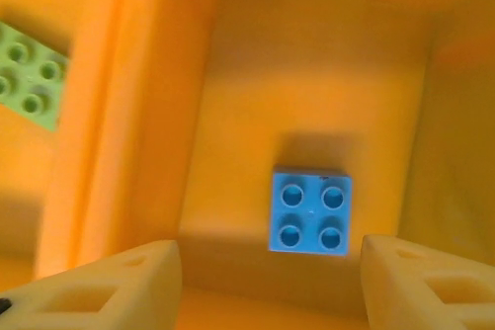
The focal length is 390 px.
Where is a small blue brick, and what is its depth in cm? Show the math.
Position in the image: (311, 210)
Edges: (308, 253), (312, 173)
Size in pixels = sqrt((312 - 308)^2 + (253 - 173)^2) = 80 px
True size ≈ 3.2 cm
Depth = focal length * true size / size in pixels = 390 * 3.2 / 80 = 15.6 cm
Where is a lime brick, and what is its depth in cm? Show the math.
Position in the image: (13, 73)
Edges: (1, 103), (36, 40)
Size in pixels = sqrt((36 - 1)^2 + (103 - 40)^2) = 72 px
True size ≈ 3.2 cm
Depth = focal length * true size / size in pixels = 390 * 3.2 / 72 = 17.3 cm
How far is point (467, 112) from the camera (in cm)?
13.1
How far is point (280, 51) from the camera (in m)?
0.173
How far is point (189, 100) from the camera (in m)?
0.149
